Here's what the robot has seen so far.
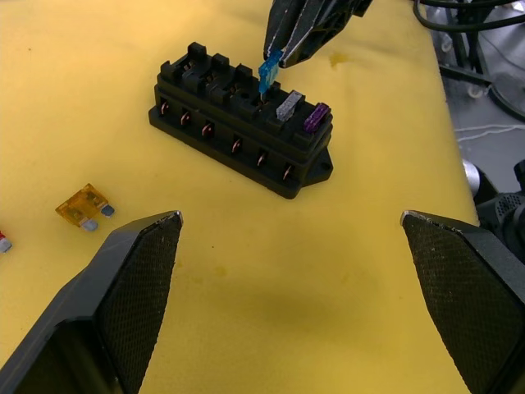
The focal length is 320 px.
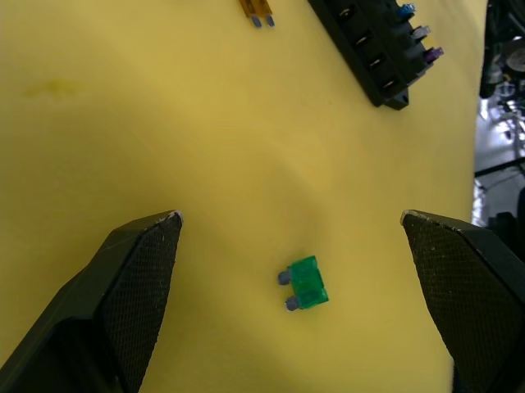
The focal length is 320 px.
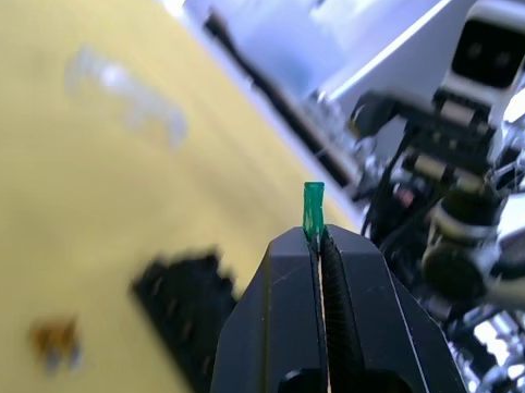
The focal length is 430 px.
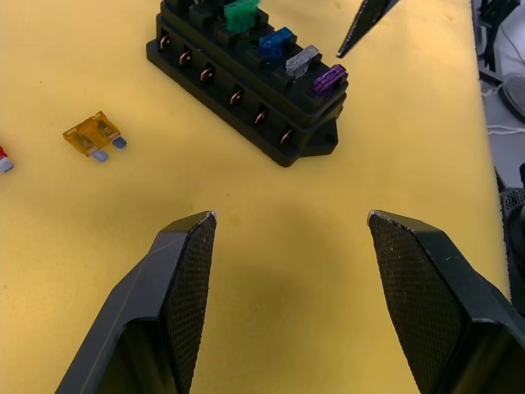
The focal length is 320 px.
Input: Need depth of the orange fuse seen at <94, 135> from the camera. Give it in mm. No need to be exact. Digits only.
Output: 141
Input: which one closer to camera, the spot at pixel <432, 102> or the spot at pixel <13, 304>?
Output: spot at pixel <13, 304>
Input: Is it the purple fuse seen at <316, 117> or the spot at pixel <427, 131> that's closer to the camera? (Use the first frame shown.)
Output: purple fuse seen at <316, 117>
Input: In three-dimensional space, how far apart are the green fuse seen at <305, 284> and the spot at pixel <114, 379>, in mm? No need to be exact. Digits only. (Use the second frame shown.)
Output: 76
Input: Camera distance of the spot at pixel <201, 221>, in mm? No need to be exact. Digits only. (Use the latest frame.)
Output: 86
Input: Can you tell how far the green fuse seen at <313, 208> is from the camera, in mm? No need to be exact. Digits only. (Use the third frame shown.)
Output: 99
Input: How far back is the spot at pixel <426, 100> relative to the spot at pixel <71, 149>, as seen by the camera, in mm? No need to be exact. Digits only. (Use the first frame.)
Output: 71
